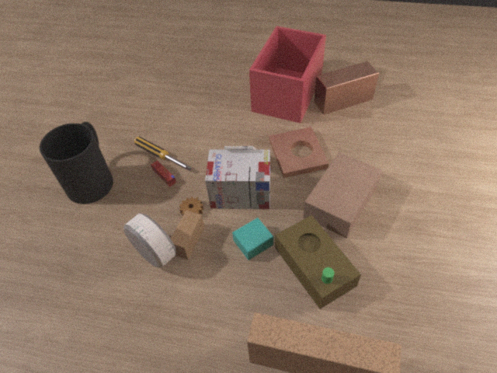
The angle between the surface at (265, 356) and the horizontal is 90 degrees.
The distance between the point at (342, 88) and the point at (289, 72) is 161 mm.
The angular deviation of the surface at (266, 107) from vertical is 0 degrees.
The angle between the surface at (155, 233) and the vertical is 61 degrees.
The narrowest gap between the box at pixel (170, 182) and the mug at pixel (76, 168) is 73 mm.
